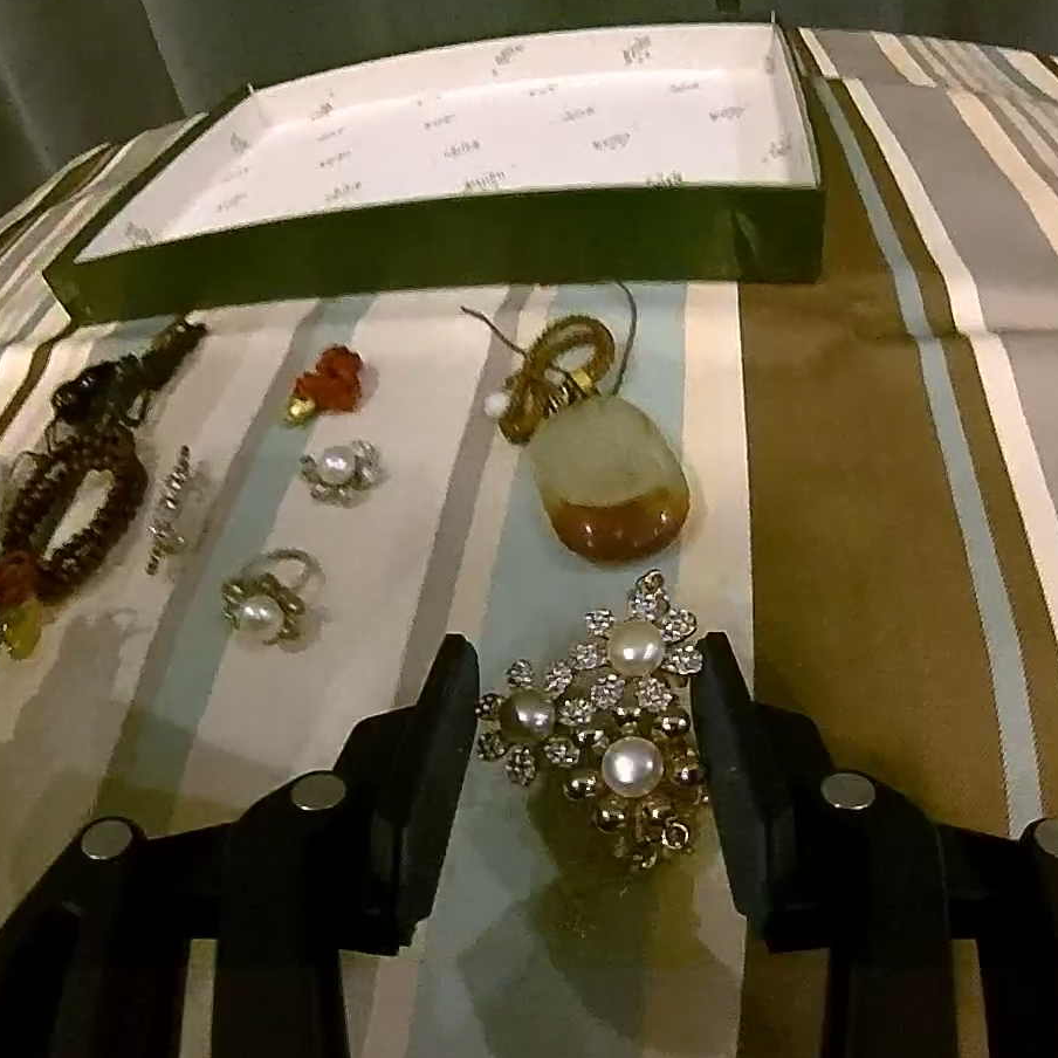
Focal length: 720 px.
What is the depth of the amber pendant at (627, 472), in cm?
16.2
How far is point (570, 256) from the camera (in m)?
0.219
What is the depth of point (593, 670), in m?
0.121
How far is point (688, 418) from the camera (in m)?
0.184
